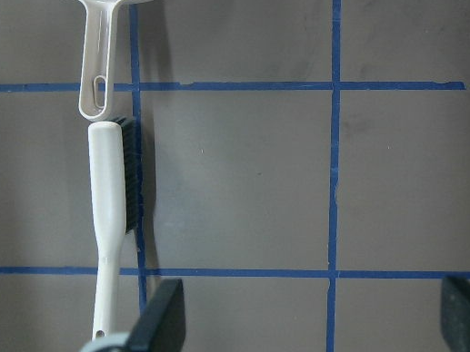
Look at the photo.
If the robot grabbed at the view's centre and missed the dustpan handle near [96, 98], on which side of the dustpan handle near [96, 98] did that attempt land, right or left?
right

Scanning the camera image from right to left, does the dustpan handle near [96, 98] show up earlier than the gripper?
no

